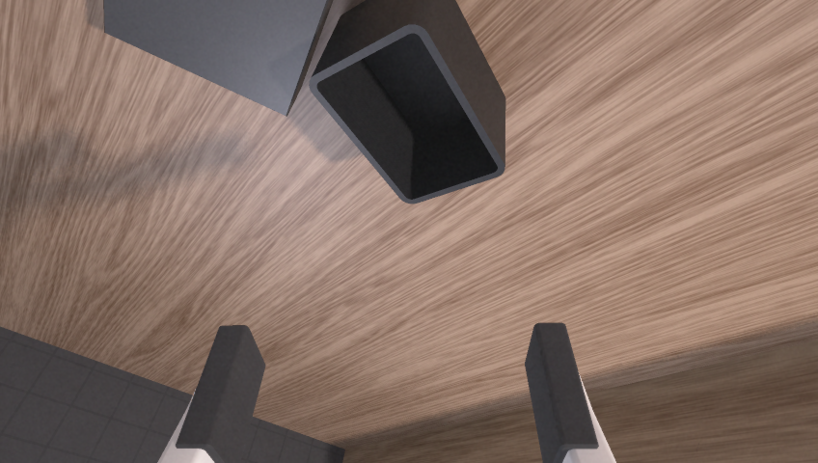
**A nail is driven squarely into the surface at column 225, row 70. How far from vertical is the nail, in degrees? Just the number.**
0

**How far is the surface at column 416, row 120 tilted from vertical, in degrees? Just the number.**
90

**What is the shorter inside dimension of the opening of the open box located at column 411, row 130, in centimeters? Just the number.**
5.0

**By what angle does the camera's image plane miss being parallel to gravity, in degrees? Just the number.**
39

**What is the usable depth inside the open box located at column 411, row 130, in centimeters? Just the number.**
5.0

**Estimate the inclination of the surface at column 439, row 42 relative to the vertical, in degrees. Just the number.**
1

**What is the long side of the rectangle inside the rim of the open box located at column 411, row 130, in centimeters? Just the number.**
7.6

